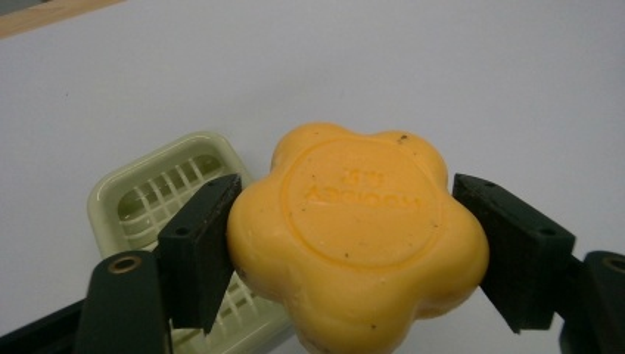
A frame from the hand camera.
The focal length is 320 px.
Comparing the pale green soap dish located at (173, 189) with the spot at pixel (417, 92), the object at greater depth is the spot at pixel (417, 92).
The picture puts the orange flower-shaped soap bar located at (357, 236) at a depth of 67 millimeters.
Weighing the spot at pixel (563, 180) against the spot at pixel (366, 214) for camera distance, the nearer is the spot at pixel (366, 214).
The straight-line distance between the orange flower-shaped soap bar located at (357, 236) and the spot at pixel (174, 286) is 40 millimeters.
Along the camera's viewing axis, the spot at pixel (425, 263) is 65 millimeters out.
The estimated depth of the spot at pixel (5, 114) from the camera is 238 millimeters.
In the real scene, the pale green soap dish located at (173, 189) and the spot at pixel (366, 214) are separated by 158 millimeters, point to point.
